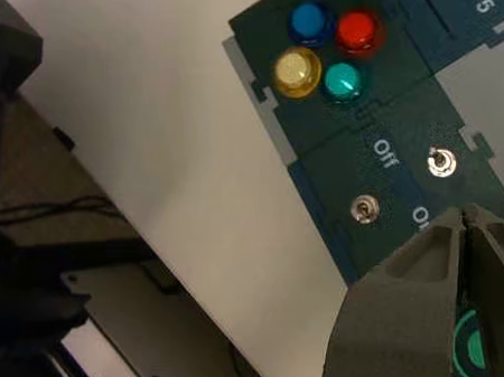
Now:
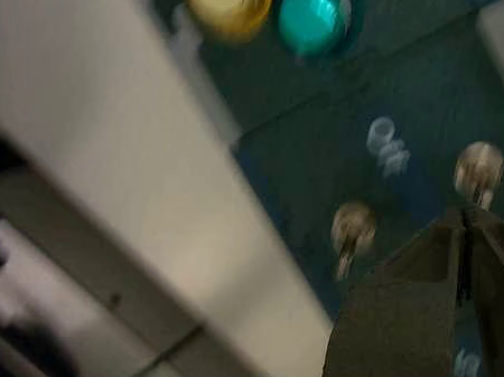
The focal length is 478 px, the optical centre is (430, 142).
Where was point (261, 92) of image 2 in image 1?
[310, 130]
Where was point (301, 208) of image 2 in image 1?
[332, 201]
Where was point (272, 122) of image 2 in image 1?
[316, 147]
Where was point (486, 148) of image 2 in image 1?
[444, 151]
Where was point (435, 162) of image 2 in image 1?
[414, 162]
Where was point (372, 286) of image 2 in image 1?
on the gripper
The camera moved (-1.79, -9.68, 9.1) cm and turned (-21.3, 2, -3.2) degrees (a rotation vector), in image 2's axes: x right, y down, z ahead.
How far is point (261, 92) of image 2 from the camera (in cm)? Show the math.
Same point in image 1: (310, 130)
Lens distortion: small
Corrected for the turn = (310, 130) rotated by (21.3, -2, 3.2) degrees = (287, -68)
Disparity in y = -68 - 92 = -160 px
Pixels from centre = -68 - 142 = -210 px
Depth = (focal length * move down - pixels from centre * move ahead) / disparity = (478 * (-9.68) - (-210) * 9.1) / (-160) = (-4627.04 - (-1911)) / (-160) = -2716.04 / (-160) = 17.0 cm
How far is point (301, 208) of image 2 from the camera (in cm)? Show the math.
Same point in image 1: (332, 201)
Lens distortion: small
Corrected for the turn = (332, 201) rotated by (21.3, -2, 3.2) degrees = (313, 14)
Disparity in y = 14 - 208 = -194 px
Pixels from centre = 14 - 142 = -128 px
Depth = (focal length * move down - pixels from centre * move ahead) / disparity = (478 * (-9.68) - (-128) * 9.1) / (-194) = (-4627.04 - (-1164.8)) / (-194) = -3462.24 / (-194) = 17.8 cm
